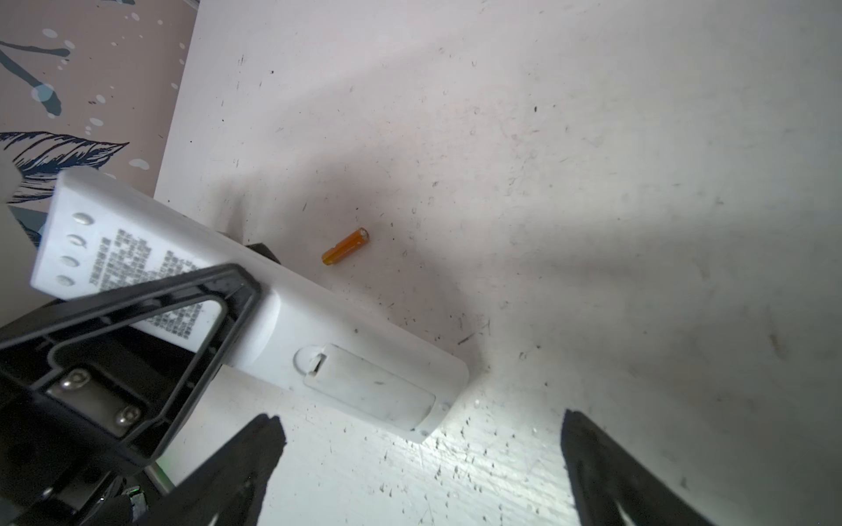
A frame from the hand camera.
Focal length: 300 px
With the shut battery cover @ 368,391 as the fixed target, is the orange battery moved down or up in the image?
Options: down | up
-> down
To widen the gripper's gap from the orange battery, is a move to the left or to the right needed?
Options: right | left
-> right
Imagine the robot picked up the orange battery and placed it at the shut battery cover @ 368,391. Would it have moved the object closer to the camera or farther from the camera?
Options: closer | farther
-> closer
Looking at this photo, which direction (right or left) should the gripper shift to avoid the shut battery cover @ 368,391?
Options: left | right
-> right
